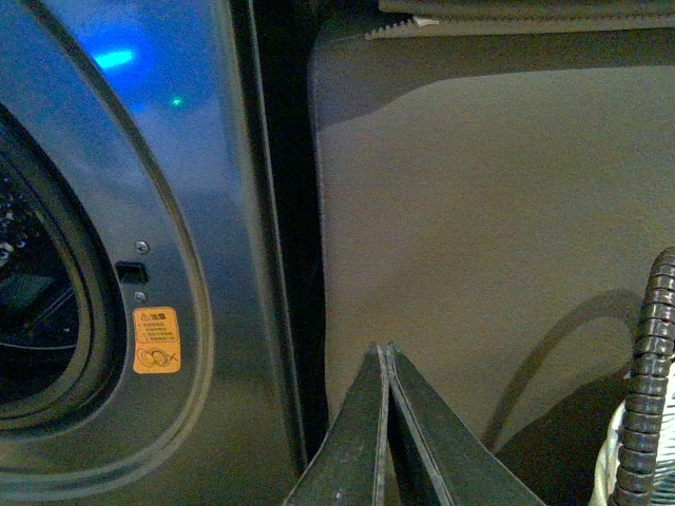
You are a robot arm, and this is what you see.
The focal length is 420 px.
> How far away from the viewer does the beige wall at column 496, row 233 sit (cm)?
24.4 cm.
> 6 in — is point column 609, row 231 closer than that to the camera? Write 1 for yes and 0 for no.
0
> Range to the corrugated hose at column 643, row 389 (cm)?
14.8 cm.
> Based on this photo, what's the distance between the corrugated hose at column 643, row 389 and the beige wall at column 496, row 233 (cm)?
11.5 cm.
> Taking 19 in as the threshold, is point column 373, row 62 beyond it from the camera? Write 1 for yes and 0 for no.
0
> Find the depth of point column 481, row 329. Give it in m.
0.278 m.
